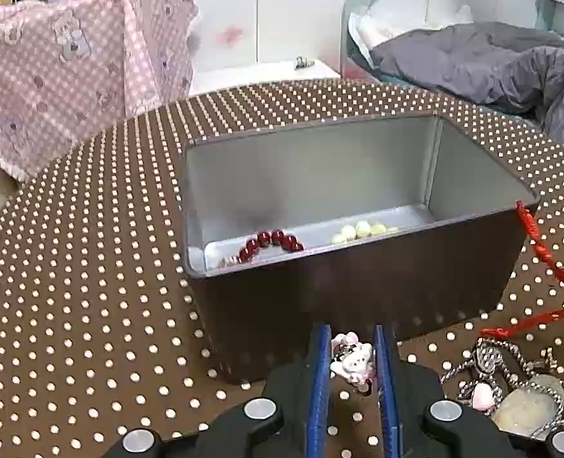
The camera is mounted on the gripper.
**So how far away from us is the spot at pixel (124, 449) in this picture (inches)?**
2.6 inches

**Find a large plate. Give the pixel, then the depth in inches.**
Not in frame

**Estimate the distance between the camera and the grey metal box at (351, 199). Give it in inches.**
9.0 inches

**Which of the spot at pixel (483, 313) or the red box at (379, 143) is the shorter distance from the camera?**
Not in view

